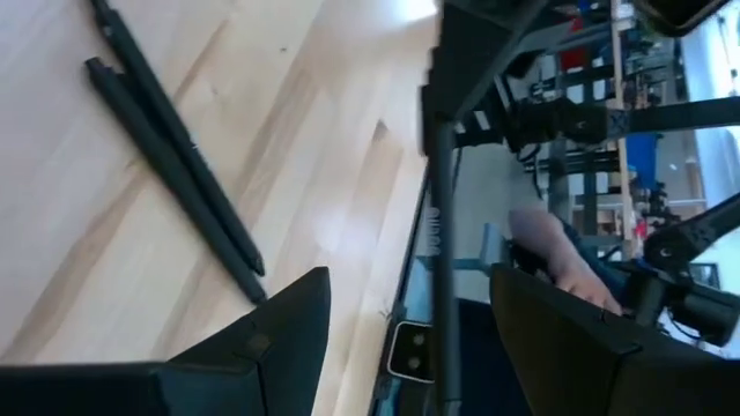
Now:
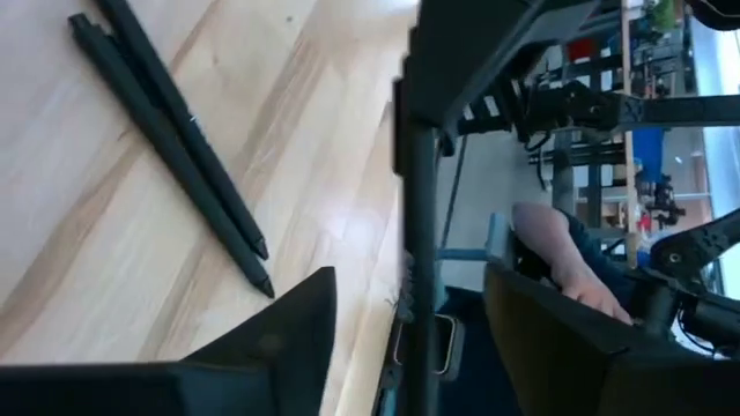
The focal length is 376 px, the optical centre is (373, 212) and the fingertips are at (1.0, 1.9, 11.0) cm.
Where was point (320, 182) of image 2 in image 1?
[314, 199]
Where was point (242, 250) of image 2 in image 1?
[239, 266]
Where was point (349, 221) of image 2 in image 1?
[343, 236]
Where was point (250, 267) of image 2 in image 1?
[247, 283]
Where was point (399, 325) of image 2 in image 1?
[393, 335]
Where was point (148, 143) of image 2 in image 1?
[153, 170]
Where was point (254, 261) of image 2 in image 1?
[251, 278]
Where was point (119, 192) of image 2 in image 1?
[127, 217]
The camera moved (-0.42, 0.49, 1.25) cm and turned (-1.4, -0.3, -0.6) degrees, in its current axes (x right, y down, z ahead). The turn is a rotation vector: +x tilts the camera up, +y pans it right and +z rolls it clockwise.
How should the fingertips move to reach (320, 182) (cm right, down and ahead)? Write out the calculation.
In image 1: (314, 199)
Lens distortion: small
Without the rotation = (314, 199) rotated by (1.4, 0.3, 0.6) degrees = (316, 189)
Shift in y = 189 - 182 = 7 px, too small to triangulate
Depth ≈ 23.4 cm
Right of the camera = (x - centre x) * depth / focal length = (320 - 373) * 23.4 / 376 = -3.3 cm
Down from the camera = (y - centre y) * depth / focal length = (182 - 212) * 23.4 / 376 = -1.9 cm
From the fingertips = (right, down, depth) - fingertips = (-3.3, -1.9, 23.4) - (1.0, 1.9, 11.0) = (-4.3, -3.8, 12.4) cm
Between the fingers? no
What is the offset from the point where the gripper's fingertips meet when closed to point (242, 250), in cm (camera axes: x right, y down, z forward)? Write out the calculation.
In image 1: (239, 266)
Lens distortion: small
Without the rotation = (239, 266) rotated by (1.4, 0.3, 0.6) degrees = (241, 255)
Shift in y = 255 - 250 = 5 px, too small to triangulate
Depth ≈ 17.8 cm
Right of the camera = (x - centre x) * depth / focal length = (242 - 373) * 17.8 / 376 = -6.2 cm
Down from the camera = (y - centre y) * depth / focal length = (250 - 212) * 17.8 / 376 = 1.8 cm
From the fingertips = (right, down, depth) - fingertips = (-6.2, 1.8, 17.8) - (1.0, 1.9, 11.0) = (-7.2, -0.1, 6.8) cm
Between the fingers? no
